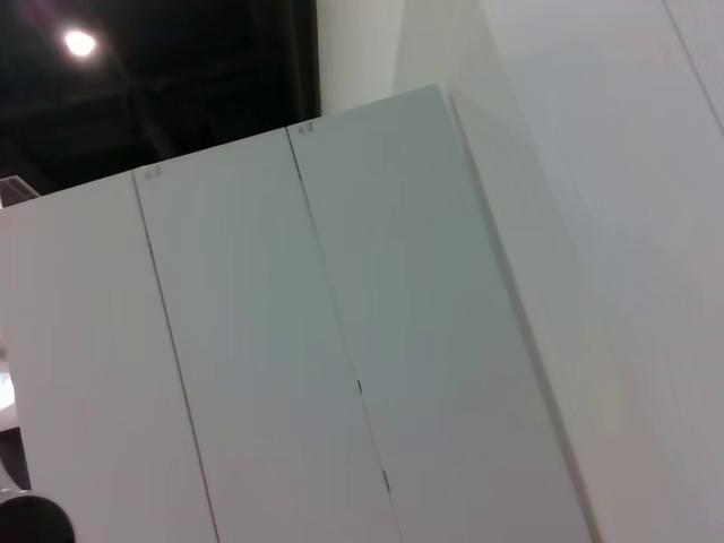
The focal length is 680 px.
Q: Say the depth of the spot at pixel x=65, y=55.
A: 3790 millimeters
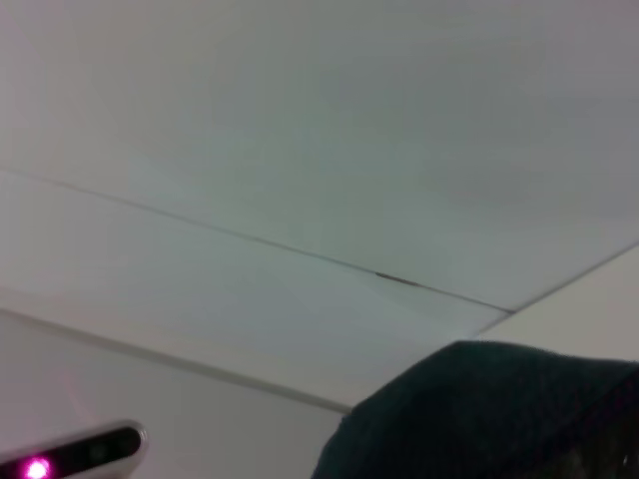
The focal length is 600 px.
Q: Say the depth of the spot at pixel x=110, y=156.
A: 487 millimeters
